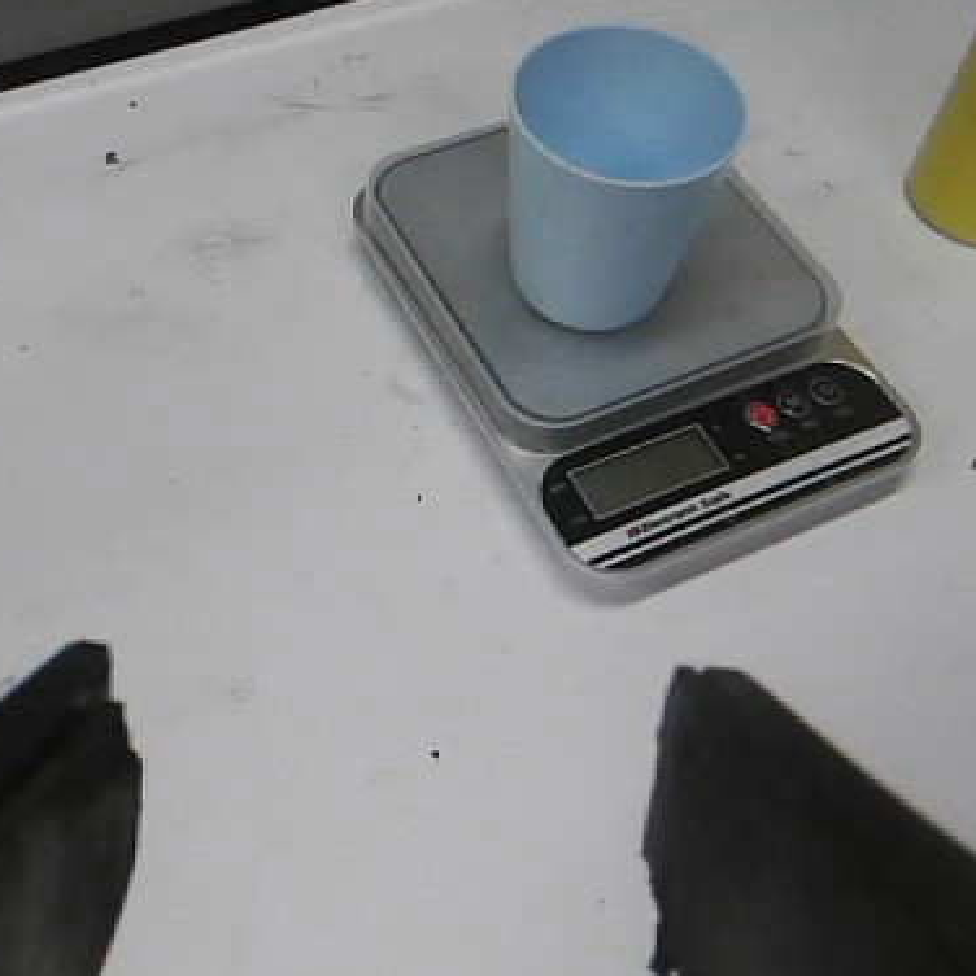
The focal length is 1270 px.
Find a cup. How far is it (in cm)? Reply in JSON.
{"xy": [629, 118], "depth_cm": 44.3}
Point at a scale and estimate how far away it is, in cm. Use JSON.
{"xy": [686, 437], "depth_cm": 45.0}
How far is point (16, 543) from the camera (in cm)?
43.6
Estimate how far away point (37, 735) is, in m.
0.097
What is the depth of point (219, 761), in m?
0.394
